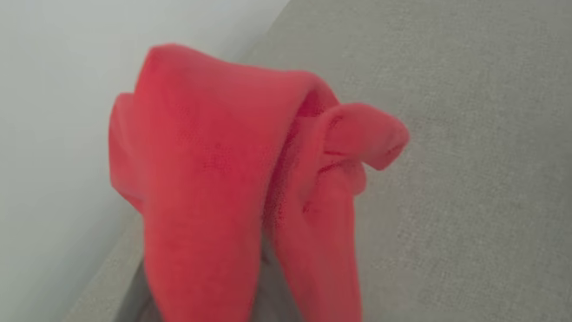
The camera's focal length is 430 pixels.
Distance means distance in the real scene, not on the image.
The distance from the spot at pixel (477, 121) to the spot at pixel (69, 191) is 0.479 m.
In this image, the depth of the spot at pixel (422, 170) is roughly 0.405 m.
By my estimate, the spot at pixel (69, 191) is 0.520 m from the camera.
